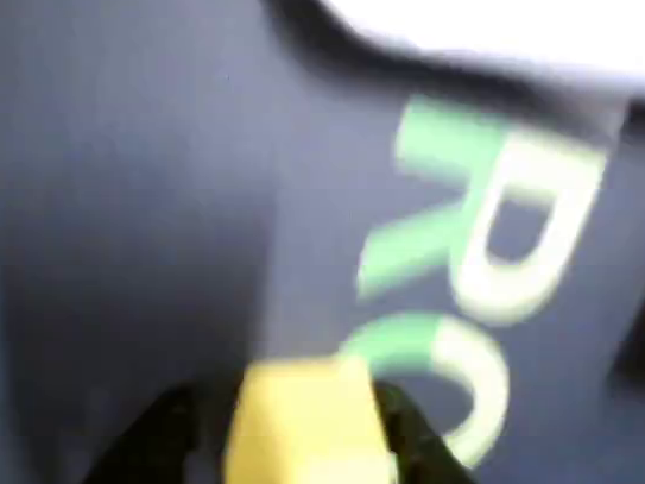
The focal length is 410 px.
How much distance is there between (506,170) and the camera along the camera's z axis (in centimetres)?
8.1

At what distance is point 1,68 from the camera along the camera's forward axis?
72mm

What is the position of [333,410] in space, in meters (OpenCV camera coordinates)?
(0.002, 0.033, 0.083)

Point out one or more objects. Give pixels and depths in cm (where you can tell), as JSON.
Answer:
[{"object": "tray", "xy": [506, 2], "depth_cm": 6.6}, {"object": "yellow block", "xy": [305, 442]}]

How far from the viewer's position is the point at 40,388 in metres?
0.09

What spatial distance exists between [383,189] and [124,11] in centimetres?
5.5

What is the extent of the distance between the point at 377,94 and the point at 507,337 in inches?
2.41

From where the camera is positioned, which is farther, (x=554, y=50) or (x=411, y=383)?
(x=411, y=383)

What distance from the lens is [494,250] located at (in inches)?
3.41

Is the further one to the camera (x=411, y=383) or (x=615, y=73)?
(x=411, y=383)

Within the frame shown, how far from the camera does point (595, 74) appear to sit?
0.230 feet

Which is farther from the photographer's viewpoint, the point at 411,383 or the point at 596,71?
the point at 411,383

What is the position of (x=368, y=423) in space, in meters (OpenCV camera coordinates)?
(0.009, 0.035, 0.081)

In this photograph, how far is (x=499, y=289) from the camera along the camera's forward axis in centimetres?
9.0

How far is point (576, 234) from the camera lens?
86mm

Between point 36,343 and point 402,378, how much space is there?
81 millimetres

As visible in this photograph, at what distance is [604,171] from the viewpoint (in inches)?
3.21

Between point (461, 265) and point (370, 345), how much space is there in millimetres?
27
